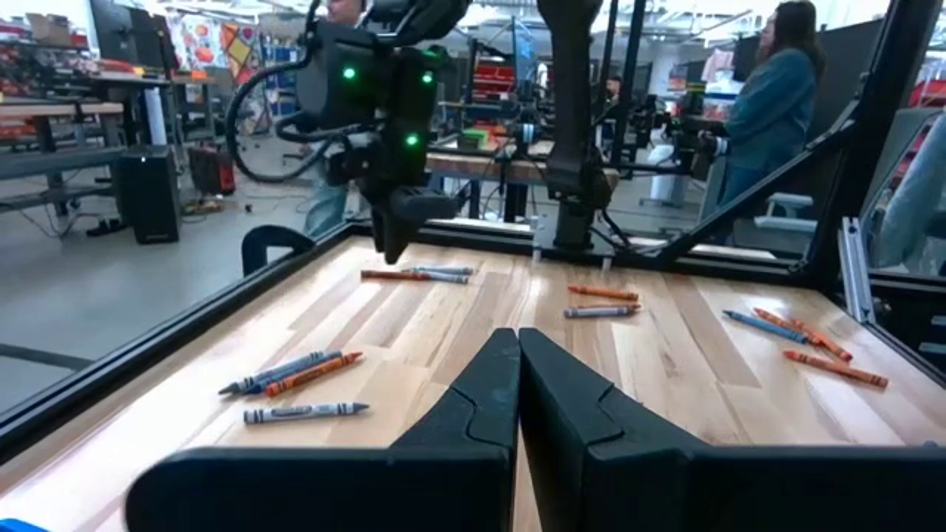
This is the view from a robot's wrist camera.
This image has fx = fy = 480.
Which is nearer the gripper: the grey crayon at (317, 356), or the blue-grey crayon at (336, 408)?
Should be the blue-grey crayon.
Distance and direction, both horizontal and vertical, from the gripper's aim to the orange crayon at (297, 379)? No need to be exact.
Move the gripper 0.16 m left and 0.17 m down.
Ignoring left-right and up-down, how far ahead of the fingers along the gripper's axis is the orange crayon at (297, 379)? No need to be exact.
About 0.25 m along the axis.
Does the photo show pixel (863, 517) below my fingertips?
Yes.
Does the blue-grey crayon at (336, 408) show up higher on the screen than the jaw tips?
No.
